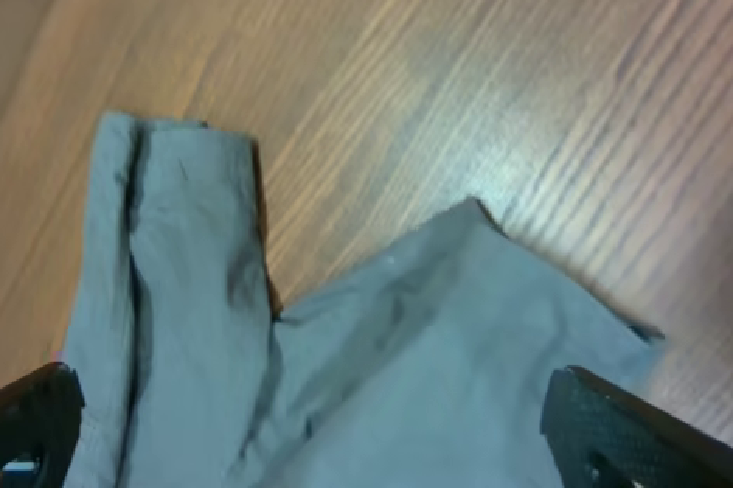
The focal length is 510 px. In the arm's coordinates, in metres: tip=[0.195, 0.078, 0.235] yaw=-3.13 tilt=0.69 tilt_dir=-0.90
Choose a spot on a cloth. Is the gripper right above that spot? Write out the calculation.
Cloth: pixel (373, 389)
Going straight down, the gripper lands at: (494, 298)
Gap right in the picture ≈ -0.082 m
Gap up in the picture ≈ -0.065 m
Picture right, in the arm's axes = (cos(yaw), sin(yaw)) = (cos(-3.13), sin(-3.13)) = (-1.000, -0.012)
Picture up, in the arm's axes = (-sin(yaw), cos(yaw)) = (0.012, -1.000)
Move = gap right * picture right + gap up * picture up = -0.082 * (-1.000, -0.012) + (-0.065) * (0.012, -1.000) = (0.081, 0.066) m
Goal = tip + move = (0.195, 0.078) + (0.081, 0.066) = (0.276, 0.144) m
Distance to move = sqrt(0.081^2 + 0.066^2) = 0.104 m
Lined up (within 0.02 m)? 0.104 >= 0.02, so no
